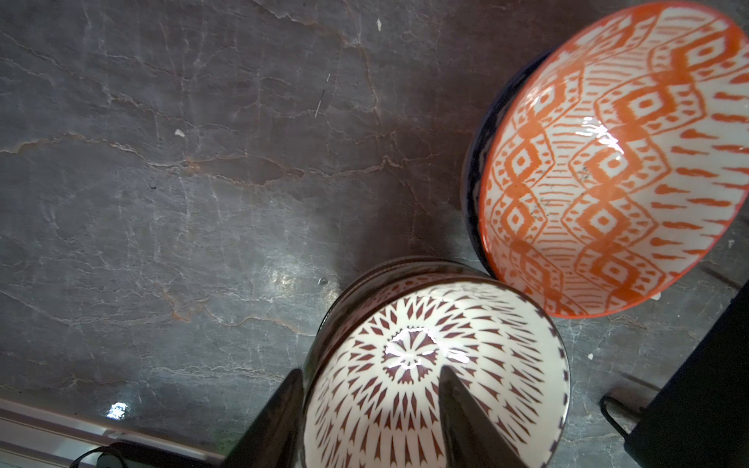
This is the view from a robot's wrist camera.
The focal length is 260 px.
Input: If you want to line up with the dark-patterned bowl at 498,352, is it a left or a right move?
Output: Right
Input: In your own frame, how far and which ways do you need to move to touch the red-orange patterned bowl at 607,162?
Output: 0.132 m to the right, 0.055 m up and 0.083 m forward
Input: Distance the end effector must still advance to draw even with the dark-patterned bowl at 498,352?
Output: 0.035 m
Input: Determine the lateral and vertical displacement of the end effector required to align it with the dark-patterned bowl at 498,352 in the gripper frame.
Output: 0.068 m to the right and 0.027 m down
